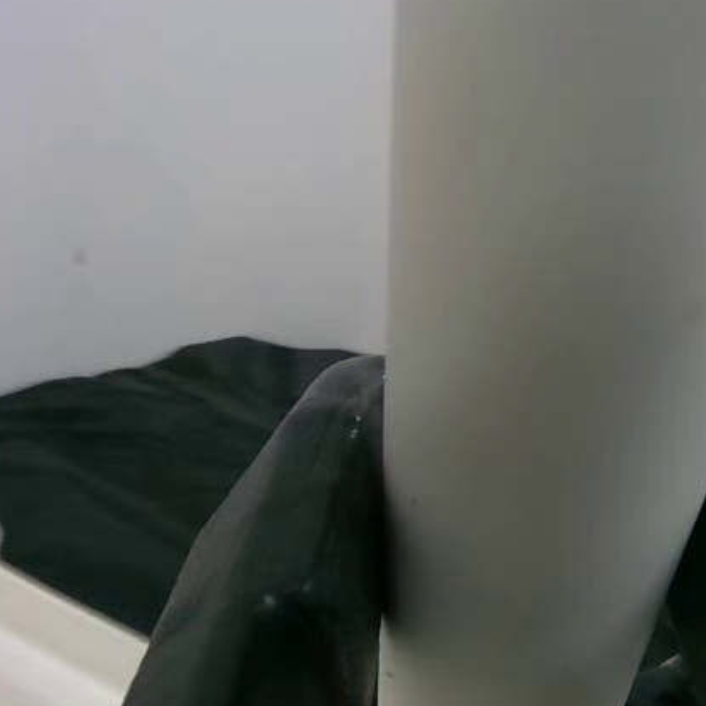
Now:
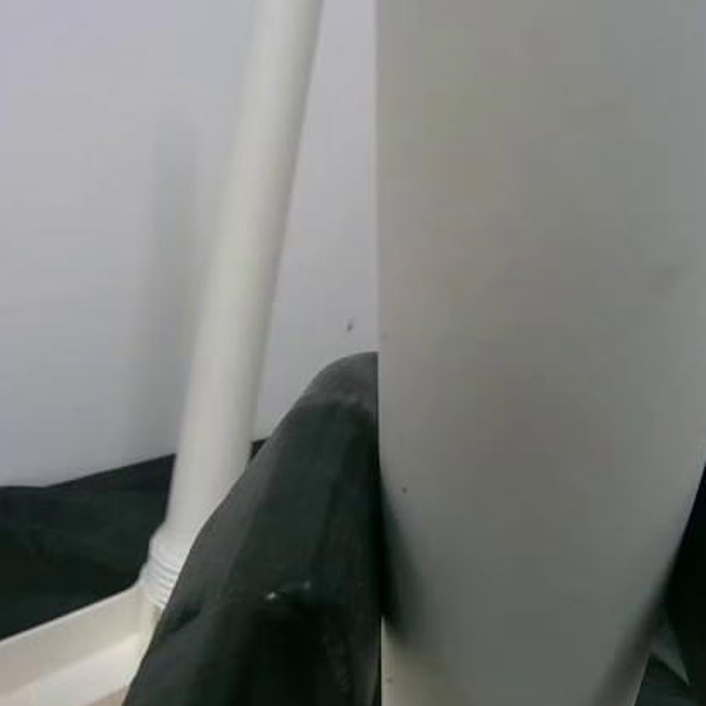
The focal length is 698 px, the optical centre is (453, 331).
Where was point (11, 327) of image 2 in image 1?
out of view
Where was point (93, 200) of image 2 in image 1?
out of view
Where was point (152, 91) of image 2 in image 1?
out of view
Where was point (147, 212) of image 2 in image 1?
out of view
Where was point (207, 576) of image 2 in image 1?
on the gripper
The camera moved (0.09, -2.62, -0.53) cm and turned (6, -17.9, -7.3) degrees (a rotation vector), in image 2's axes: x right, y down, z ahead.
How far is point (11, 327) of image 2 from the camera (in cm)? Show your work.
Match in image 1: out of view, so can't triangulate
Depth ≈ 39.9 cm
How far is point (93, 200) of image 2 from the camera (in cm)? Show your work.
Match in image 1: out of view, so can't triangulate
Depth ≈ 41.0 cm
